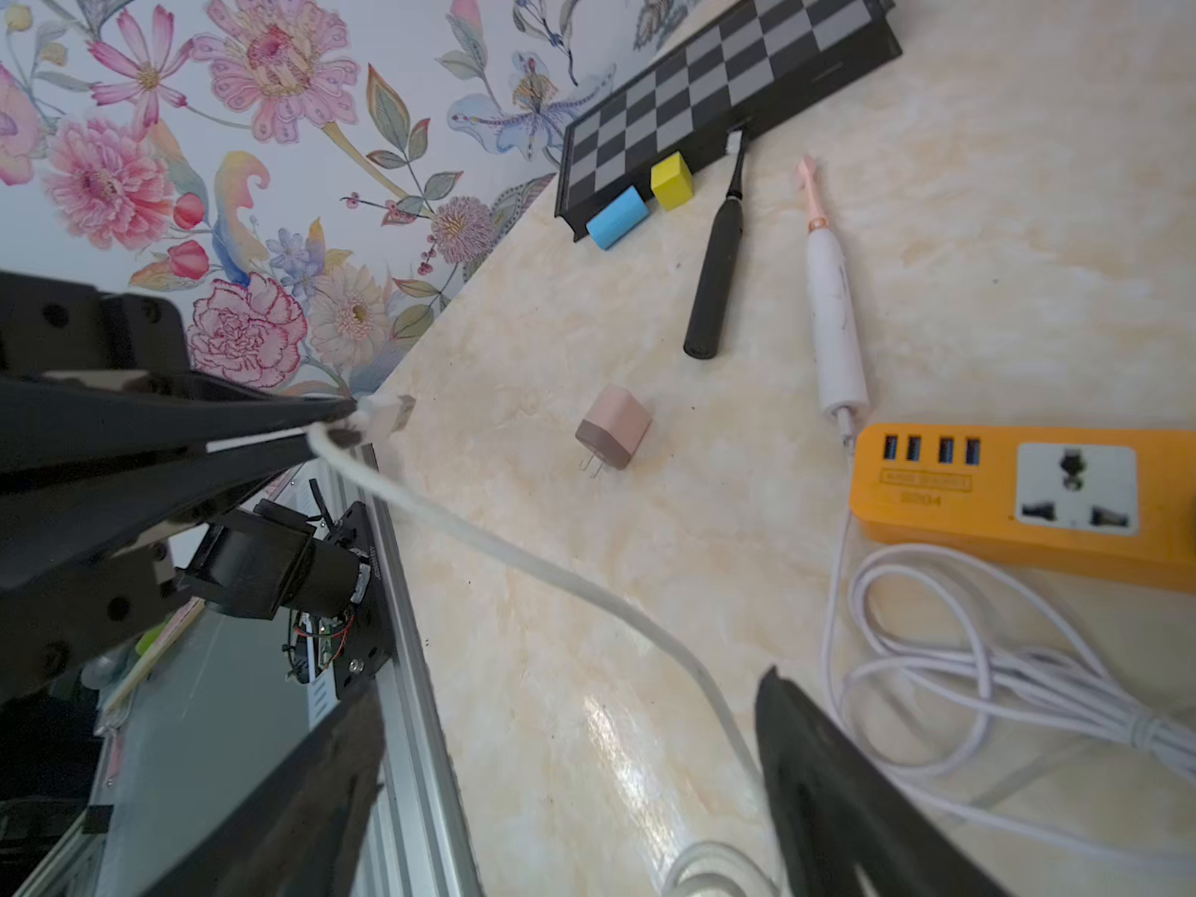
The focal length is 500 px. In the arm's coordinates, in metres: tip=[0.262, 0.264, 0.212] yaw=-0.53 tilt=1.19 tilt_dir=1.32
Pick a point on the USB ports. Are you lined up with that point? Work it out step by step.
USB ports: at (931, 449)
Spot straight below the gripper: (823, 785)
Error right in the picture ≈ 0.088 m
Error up in the picture ≈ 0.117 m
Picture right, in the arm's axes = (cos(yaw), sin(yaw)) = (cos(-0.53), sin(-0.53)) = (0.863, -0.506)
Picture up, in the arm's axes = (-sin(yaw), cos(yaw)) = (0.506, 0.863)
Move = error right * picture right + error up * picture up = 0.088 * (0.863, -0.506) + 0.117 * (0.506, 0.863) = (0.135, 0.056) m
Target = tip + move = (0.262, 0.264) + (0.135, 0.056) = (0.397, 0.320) m
Length of the move = sqrt(0.135^2 + 0.056^2) = 0.146 m
Lined up (within 0.02 m)? 0.146 >= 0.02, so no
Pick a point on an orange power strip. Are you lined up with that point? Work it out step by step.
Orange power strip: at (959, 496)
Spot straight below the gripper: (823, 785)
Error right in the picture ≈ 0.090 m
Error up in the picture ≈ 0.094 m
Picture right, in the arm's axes = (cos(yaw), sin(yaw)) = (cos(-0.53), sin(-0.53)) = (0.863, -0.506)
Picture up, in the arm's axes = (-sin(yaw), cos(yaw)) = (0.506, 0.863)
Move = error right * picture right + error up * picture up = 0.090 * (0.863, -0.506) + 0.094 * (0.506, 0.863) = (0.125, 0.036) m
Target = tip + move = (0.262, 0.264) + (0.125, 0.036) = (0.387, 0.300) m
Length of the move = sqrt(0.125^2 + 0.036^2) = 0.130 m
Lined up (within 0.02 m)? 0.130 >= 0.02, so no
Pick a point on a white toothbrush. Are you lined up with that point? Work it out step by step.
White toothbrush: at (838, 326)
Spot straight below the gripper: (823, 785)
Error right in the picture ≈ 0.073 m
Error up in the picture ≈ 0.208 m
Picture right, in the arm's axes = (cos(yaw), sin(yaw)) = (cos(-0.53), sin(-0.53)) = (0.863, -0.506)
Picture up, in the arm's axes = (-sin(yaw), cos(yaw)) = (0.506, 0.863)
Move = error right * picture right + error up * picture up = 0.073 * (0.863, -0.506) + 0.208 * (0.506, 0.863) = (0.168, 0.143) m
Target = tip + move = (0.262, 0.264) + (0.168, 0.143) = (0.430, 0.407) m
Length of the move = sqrt(0.168^2 + 0.143^2) = 0.221 m
Lined up (within 0.02 m)? 0.221 >= 0.02, so no
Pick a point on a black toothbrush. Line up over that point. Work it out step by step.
Black toothbrush: at (714, 264)
Spot straight below the gripper: (823, 785)
Error right in the picture ≈ 0.013 m (measured parallel to the ground, though from here the point appears left of the landing spot)
Error up in the picture ≈ 0.304 m
Picture right, in the arm's axes = (cos(yaw), sin(yaw)) = (cos(-0.53), sin(-0.53)) = (0.863, -0.506)
Picture up, in the arm's axes = (-sin(yaw), cos(yaw)) = (0.506, 0.863)
Move = error right * picture right + error up * picture up = 0.013 * (0.863, -0.506) + 0.304 * (0.506, 0.863) = (0.165, 0.256) m
Target = tip + move = (0.262, 0.264) + (0.165, 0.256) = (0.427, 0.520) m
Length of the move = sqrt(0.165^2 + 0.256^2) = 0.305 m
Lined up to begin with (within 0.02 m)? 0.305 >= 0.02, so no
